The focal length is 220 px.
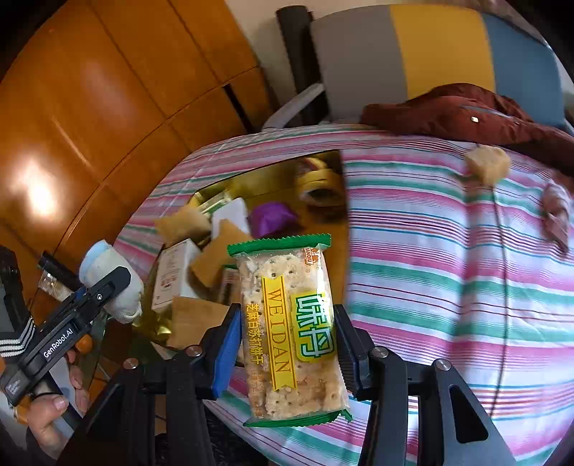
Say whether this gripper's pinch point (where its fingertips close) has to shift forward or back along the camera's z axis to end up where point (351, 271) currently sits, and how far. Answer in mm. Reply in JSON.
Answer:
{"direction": "forward", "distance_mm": 96}

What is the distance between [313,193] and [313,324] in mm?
207

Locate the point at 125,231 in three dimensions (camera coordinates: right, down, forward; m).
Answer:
(-0.524, -0.064, 0.580)

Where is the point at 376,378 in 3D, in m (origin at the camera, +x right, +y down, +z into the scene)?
(0.034, 0.047, 0.067)

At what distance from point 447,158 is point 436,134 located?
6.2 cm

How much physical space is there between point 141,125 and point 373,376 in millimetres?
1021

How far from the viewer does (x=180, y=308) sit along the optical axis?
0.203m

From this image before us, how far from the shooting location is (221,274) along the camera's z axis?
0.245 m

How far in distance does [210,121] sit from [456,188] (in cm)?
107.9

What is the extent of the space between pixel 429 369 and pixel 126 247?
675mm

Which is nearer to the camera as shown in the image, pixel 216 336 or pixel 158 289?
pixel 216 336

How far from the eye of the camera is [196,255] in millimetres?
278

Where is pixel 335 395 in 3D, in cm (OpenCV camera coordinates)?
(2.4, 7.0, 8.9)

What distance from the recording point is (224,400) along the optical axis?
0.190 meters

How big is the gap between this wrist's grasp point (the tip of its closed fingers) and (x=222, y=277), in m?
0.124

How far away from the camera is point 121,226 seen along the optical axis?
0.693 m

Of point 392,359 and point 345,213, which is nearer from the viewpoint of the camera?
point 392,359

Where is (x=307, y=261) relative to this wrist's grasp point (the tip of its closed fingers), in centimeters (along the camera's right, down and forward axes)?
(1.1, -3.1, -1.0)

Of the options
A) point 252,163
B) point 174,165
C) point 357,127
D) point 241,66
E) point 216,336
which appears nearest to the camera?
point 216,336

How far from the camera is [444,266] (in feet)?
0.606

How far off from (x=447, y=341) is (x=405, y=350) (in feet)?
0.148

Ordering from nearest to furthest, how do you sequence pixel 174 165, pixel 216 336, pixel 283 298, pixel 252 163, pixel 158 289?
pixel 216 336 < pixel 283 298 < pixel 158 289 < pixel 252 163 < pixel 174 165

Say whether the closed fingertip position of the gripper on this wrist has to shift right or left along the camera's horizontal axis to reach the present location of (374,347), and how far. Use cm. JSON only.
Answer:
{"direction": "right", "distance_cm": 3.5}

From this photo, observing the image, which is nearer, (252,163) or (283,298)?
(283,298)

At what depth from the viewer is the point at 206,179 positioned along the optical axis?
51.0cm

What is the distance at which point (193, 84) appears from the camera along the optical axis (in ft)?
2.503

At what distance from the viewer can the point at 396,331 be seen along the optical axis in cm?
17.1
